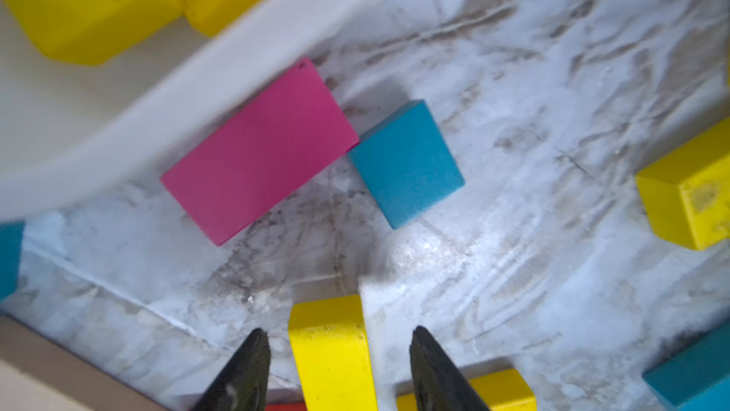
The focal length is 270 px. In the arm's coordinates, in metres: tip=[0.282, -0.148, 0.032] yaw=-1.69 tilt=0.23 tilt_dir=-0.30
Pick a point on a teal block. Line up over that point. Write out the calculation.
Teal block: at (402, 159)
Going straight down, the gripper lands at: (340, 328)
Gap right in the picture ~ 0.020 m
Gap up in the picture ~ 0.059 m
Picture right, in the arm's axes = (cos(yaw), sin(yaw)) = (cos(-1.69), sin(-1.69)) = (-0.119, -0.993)
Picture up, in the arm's axes = (-sin(yaw), cos(yaw)) = (0.993, -0.119)
Move = gap right * picture right + gap up * picture up = 0.020 * (-0.119, -0.993) + 0.059 * (0.993, -0.119) = (0.056, -0.027) m
Goal = tip + move = (0.282, -0.148) + (0.056, -0.027) = (0.338, -0.175) m
Distance to move = sqrt(0.056**2 + (-0.027)**2) = 0.062 m
Lined up already (within 0.02 m)? 0.062 >= 0.02, so no
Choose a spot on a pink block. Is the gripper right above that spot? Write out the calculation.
Pink block: at (290, 132)
Going straight down, the gripper lands at: (340, 328)
Gap right in the picture ~ -0.014 m
Gap up in the picture ~ 0.068 m
Picture right, in the arm's axes = (cos(yaw), sin(yaw)) = (cos(-1.69), sin(-1.69)) = (-0.119, -0.993)
Picture up, in the arm's axes = (-sin(yaw), cos(yaw)) = (0.993, -0.119)
Move = gap right * picture right + gap up * picture up = -0.014 * (-0.119, -0.993) + 0.068 * (0.993, -0.119) = (0.069, 0.006) m
Goal = tip + move = (0.282, -0.148) + (0.069, 0.006) = (0.351, -0.142) m
Distance to move = sqrt(0.069**2 + 0.006**2) = 0.069 m
Lined up (within 0.02 m)? 0.069 >= 0.02, so no
